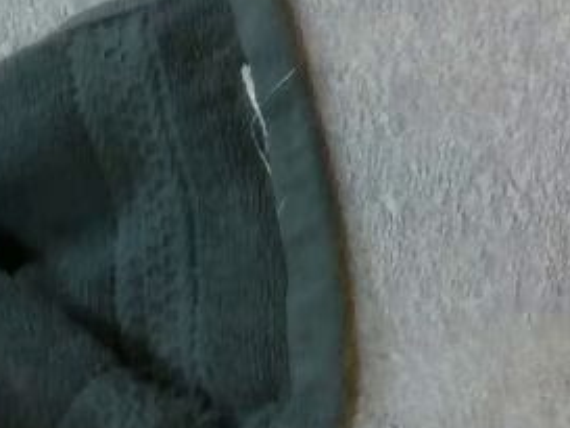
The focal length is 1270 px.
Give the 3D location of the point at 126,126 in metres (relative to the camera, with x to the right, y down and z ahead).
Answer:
(-0.046, -0.025, 0.370)

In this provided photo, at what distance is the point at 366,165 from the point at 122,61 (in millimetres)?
78

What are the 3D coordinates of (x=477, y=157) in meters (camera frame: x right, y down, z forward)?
(0.052, -0.015, 0.347)

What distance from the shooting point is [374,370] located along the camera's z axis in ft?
1.129

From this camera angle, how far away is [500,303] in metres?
0.337

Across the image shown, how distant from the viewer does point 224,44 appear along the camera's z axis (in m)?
0.371

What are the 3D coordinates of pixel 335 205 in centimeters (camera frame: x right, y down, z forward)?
(1.4, -0.2, 35.7)

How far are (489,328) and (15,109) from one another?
0.153 metres

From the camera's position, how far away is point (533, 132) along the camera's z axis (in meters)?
0.343

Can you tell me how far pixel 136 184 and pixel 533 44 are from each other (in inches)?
4.62

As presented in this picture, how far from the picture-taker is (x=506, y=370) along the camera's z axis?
1.091 feet

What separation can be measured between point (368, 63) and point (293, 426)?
0.341 feet

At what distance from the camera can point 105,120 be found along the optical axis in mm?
371

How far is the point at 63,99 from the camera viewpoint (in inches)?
14.73

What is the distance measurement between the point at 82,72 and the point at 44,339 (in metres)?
0.079

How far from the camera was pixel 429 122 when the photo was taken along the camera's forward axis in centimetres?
35.4

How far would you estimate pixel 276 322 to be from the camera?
1.160 feet
